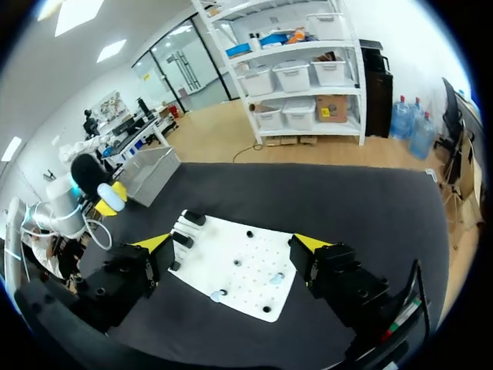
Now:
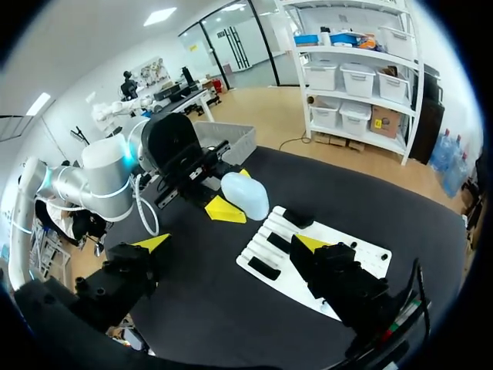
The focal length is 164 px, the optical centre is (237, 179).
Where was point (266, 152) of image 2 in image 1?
[186, 166]
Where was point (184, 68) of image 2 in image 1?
[139, 99]
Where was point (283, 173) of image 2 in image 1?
[195, 181]
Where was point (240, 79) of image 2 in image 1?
[195, 101]
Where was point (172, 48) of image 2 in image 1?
[127, 81]
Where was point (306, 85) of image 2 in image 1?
[246, 94]
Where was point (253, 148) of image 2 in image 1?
[176, 166]
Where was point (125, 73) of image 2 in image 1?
[86, 112]
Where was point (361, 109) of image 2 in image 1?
[304, 103]
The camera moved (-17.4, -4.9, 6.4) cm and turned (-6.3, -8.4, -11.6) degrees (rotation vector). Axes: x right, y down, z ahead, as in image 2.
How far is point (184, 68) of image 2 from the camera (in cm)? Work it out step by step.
In image 1: (139, 99)
Lens distortion: too large to triangulate
Depth ≈ 273.1 cm
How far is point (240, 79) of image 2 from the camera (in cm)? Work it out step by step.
In image 1: (195, 101)
Lens distortion: too large to triangulate
Depth ≈ 360.8 cm
